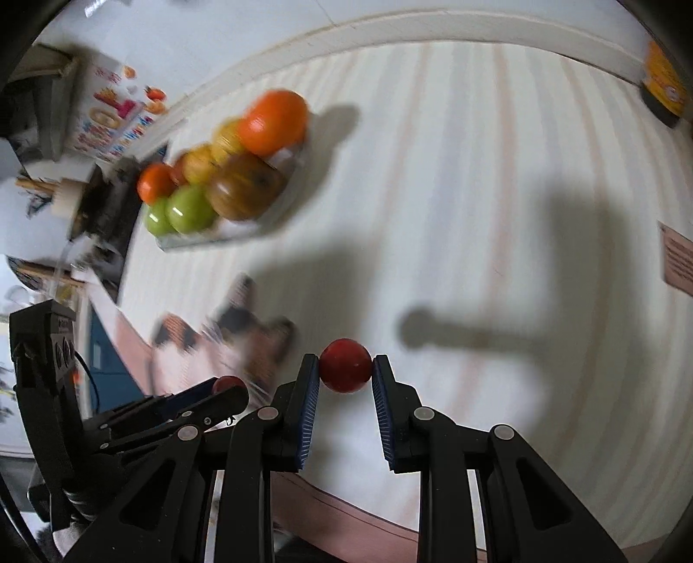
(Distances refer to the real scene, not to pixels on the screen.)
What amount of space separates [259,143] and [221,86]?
35.4 centimetres

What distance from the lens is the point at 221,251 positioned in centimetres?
27.3

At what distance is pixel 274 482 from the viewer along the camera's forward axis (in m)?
0.200

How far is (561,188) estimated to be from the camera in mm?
134

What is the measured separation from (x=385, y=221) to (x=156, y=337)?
35.9 centimetres

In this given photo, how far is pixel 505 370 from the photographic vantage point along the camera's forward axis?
0.462ft

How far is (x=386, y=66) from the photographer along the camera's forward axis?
0.218 m

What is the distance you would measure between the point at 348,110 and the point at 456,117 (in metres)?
0.111

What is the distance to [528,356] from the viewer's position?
0.444 ft

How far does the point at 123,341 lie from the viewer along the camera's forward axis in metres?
0.402

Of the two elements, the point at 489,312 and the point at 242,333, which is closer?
the point at 489,312

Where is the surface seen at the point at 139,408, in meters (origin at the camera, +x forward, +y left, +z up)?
(0.126, 0.136, -0.076)

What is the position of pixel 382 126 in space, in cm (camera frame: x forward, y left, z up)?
(20.7, -3.4, 15.2)

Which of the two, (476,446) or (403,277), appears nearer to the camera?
(476,446)

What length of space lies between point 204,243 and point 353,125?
216 mm

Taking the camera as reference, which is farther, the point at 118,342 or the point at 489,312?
the point at 118,342

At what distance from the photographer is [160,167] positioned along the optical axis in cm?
27.5

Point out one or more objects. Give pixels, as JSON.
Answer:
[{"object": "glass plate", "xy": [243, 236]}, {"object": "printed card", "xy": [678, 264]}, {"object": "yellow-labelled bottle", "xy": [665, 91]}]
